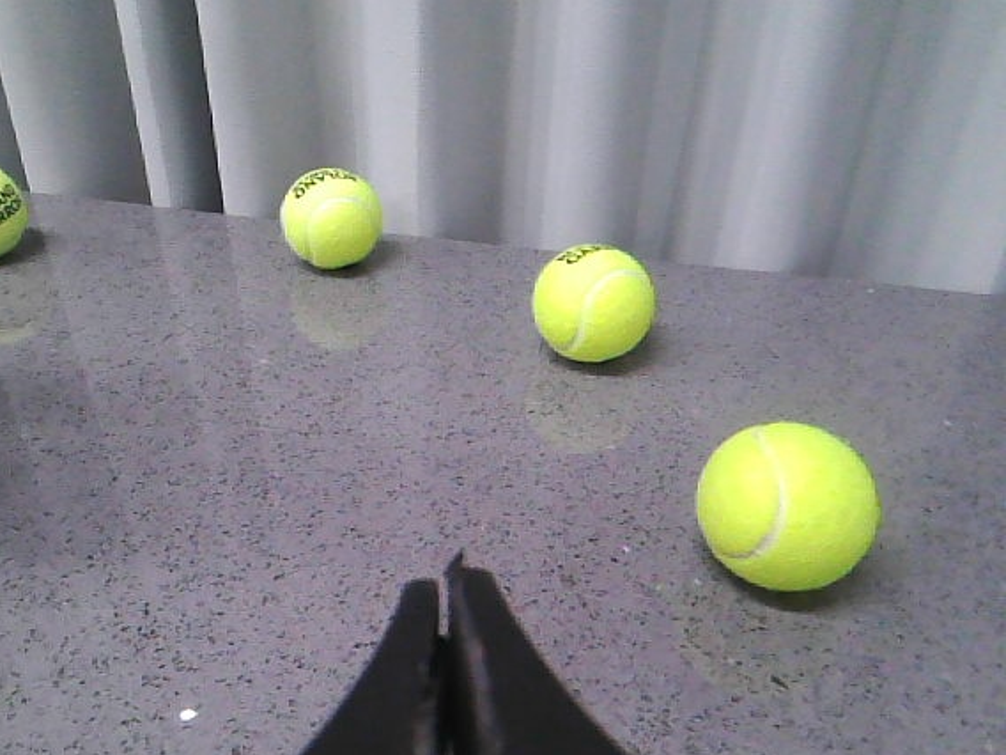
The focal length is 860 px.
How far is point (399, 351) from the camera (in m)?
0.511
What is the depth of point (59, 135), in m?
0.698
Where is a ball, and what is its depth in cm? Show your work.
Position in the image: (787, 500)
Endpoints: (789, 422), (789, 591)
Apparent size = 591 - 422 = 169 px
Actual size: about 6.5 cm
Distance = focal length * actual size / apparent size = 860 * 6.5 / 169 = 33.1 cm
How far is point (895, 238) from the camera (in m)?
0.595
